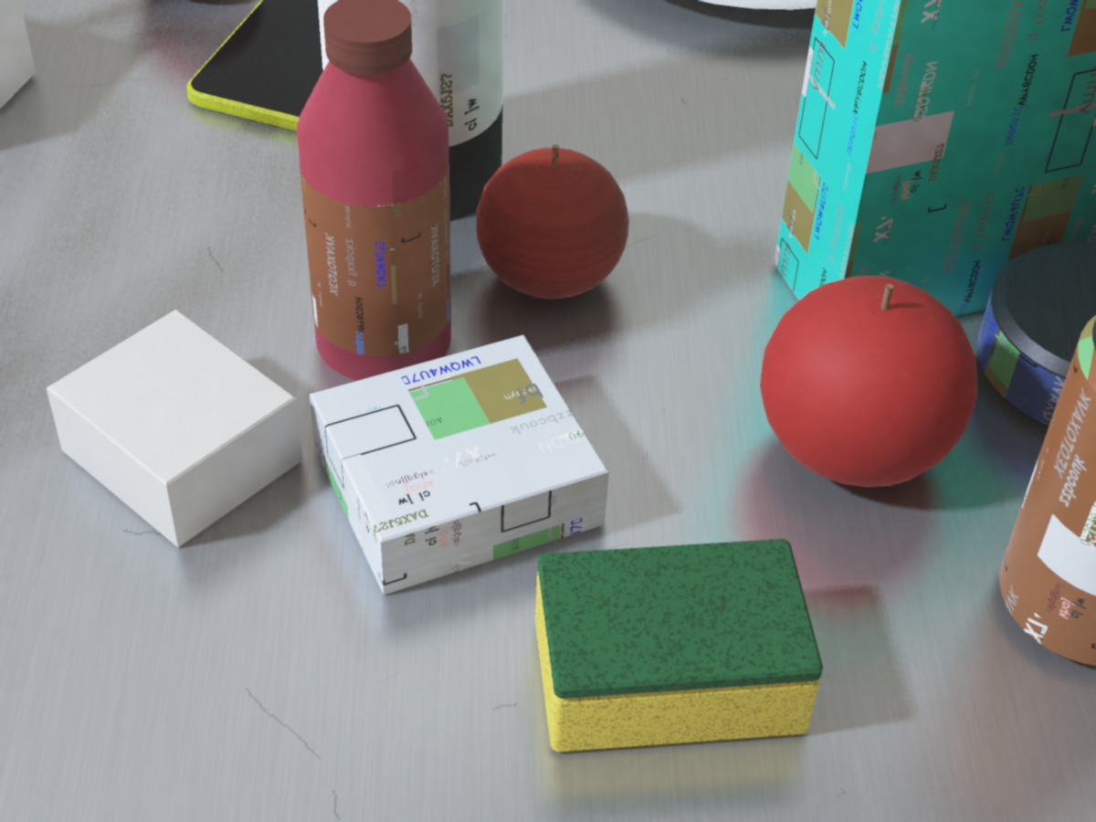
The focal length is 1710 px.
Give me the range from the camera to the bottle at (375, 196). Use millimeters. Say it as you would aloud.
Six hundred five millimetres
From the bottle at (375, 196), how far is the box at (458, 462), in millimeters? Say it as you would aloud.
Ninety-eight millimetres
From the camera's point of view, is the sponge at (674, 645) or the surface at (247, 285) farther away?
The surface at (247, 285)
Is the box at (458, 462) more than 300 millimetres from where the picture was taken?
Yes
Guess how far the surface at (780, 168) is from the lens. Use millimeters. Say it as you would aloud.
Seven hundred seventy-five millimetres
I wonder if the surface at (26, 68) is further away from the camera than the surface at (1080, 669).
Yes
